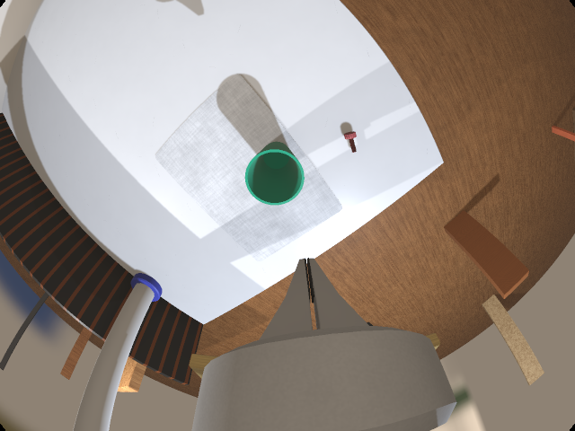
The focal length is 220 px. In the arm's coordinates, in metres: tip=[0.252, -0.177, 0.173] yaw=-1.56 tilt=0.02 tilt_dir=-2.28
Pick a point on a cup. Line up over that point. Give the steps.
Cup: at (274, 175)
Going straight down, the gripper lands at: (290, 157)
Gap right in the picture ≈ -0.025 m
Gap up in the picture ≈ -0.021 m
Picture right, in the arm's axes = (cos(yaw), sin(yaw)) = (cos(-1.56), sin(-1.56)) = (0.011, -1.000)
Picture up, in the arm's axes = (-sin(yaw), cos(yaw)) = (1.000, 0.011)
Move = gap right × picture right + gap up × picture up = -0.025 × (0.011, -1.000) + (-0.021) × (1.000, 0.011) = (-0.021, 0.025) m
Target = tip + move = (0.252, -0.177) + (-0.021, 0.025) = (0.231, -0.152) m
Distance to move = √((-0.021)² + 0.025²) = 0.033 m
Lined up already (within 0.02 m)? 0.033 ≥ 0.02, so no
